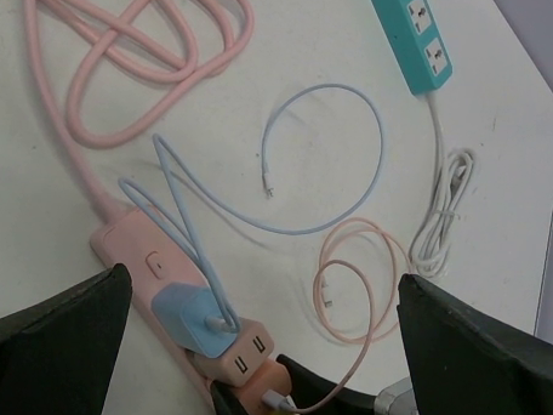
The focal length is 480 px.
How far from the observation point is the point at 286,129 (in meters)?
0.426

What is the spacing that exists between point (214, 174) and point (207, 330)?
13.5 cm

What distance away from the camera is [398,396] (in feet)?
0.629

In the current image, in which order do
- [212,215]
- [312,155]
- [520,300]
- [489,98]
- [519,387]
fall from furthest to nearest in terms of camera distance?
[520,300] > [489,98] > [312,155] > [212,215] > [519,387]

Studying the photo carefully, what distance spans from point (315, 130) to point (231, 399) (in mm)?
258

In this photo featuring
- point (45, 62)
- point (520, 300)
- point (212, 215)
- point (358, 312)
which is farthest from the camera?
point (520, 300)

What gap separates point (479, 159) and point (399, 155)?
184 millimetres

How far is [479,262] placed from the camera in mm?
642

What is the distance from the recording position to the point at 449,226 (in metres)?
0.535

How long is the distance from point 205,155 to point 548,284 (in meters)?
0.741

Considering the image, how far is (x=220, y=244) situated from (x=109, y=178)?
0.327ft

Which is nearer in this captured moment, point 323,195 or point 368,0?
point 323,195

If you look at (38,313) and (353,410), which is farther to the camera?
(353,410)

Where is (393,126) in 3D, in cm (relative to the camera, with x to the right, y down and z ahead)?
(12.9, -8.9, 52.5)

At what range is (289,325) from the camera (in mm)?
420

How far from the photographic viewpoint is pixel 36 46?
28.3 cm

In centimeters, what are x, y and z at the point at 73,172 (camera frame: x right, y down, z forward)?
(-13.1, -2.2, 30.8)

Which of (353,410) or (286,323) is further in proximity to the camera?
(286,323)

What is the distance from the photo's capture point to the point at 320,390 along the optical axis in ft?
0.966

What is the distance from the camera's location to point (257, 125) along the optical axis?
40.5 cm

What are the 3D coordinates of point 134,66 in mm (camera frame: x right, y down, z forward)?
(-98, -97, 330)

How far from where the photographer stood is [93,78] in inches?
12.51

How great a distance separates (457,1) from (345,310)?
1.422 feet
